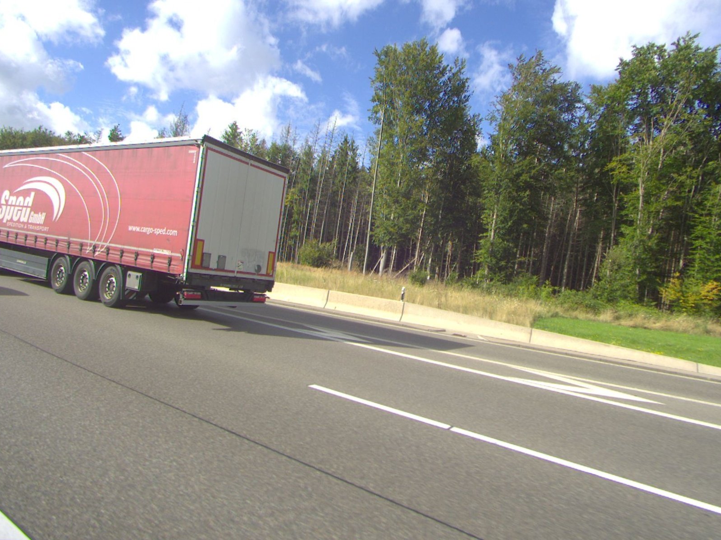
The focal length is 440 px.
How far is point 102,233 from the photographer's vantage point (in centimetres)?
1147

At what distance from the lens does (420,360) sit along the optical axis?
918 centimetres

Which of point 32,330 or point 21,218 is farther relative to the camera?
point 21,218

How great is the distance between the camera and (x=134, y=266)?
1059 centimetres

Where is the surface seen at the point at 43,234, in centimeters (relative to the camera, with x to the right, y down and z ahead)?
(-918, -97, 1349)

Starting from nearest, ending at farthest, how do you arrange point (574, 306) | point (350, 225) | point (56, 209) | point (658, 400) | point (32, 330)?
point (32, 330), point (658, 400), point (56, 209), point (574, 306), point (350, 225)

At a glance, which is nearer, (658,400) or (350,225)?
(658,400)

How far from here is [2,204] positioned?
15213 millimetres

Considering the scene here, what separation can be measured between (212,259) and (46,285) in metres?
8.83

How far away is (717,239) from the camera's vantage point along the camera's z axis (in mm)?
34614

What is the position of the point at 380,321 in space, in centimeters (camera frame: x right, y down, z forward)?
(78, 188, 1688)

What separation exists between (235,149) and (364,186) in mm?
55665

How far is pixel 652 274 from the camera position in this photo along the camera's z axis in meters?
43.5

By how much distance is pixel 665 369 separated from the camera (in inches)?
495

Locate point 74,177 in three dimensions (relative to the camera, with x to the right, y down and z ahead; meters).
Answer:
(-7.74, -2.42, 12.57)

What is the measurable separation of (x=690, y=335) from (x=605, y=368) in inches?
608

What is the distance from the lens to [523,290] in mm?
33168

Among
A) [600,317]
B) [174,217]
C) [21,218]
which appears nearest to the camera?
[174,217]

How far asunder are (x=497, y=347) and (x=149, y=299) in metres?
9.67

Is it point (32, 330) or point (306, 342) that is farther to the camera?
point (306, 342)

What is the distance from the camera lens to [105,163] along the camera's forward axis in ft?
38.2

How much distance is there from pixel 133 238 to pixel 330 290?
13609 mm

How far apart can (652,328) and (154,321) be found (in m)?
26.0
